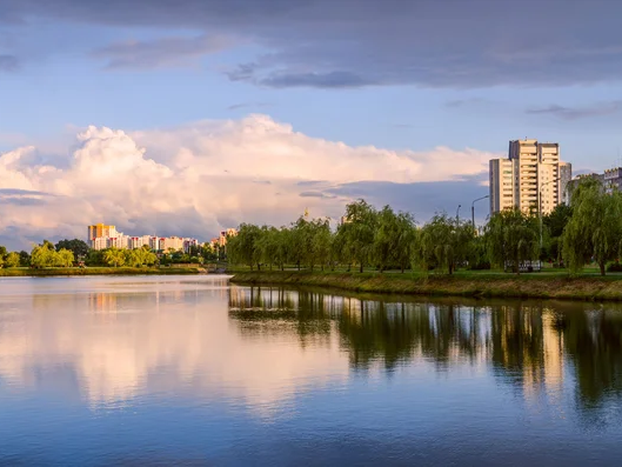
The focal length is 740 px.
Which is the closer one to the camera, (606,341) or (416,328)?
(606,341)

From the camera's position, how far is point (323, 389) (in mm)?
22652

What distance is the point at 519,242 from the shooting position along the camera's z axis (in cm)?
6441

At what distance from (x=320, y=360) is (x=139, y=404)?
952cm

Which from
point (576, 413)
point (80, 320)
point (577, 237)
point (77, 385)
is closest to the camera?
point (576, 413)

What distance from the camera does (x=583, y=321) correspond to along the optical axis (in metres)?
41.8

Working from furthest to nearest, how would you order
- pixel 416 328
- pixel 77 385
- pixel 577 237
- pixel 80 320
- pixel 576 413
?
pixel 577 237 > pixel 80 320 > pixel 416 328 > pixel 77 385 > pixel 576 413

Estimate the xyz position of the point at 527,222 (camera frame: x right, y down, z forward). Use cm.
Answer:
(1967, -96, 6737)

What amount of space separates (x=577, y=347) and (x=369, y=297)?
3994 centimetres

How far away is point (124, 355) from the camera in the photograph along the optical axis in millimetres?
30487

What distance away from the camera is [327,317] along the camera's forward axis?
49.5 m

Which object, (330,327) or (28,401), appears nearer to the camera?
(28,401)

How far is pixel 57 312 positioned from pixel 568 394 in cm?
4317

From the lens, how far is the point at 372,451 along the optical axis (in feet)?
52.0

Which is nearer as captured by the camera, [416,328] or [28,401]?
[28,401]

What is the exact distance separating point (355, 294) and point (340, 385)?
52.8m

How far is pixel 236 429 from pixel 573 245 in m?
46.4

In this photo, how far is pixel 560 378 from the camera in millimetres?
24452

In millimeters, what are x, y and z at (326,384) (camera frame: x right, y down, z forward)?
(489, 4828, 23638)

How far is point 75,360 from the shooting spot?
96.5ft

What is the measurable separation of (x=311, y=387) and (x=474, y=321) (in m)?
22.8

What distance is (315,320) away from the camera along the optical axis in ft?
153

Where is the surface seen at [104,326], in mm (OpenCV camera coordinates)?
(-12327, 5535, 43655)
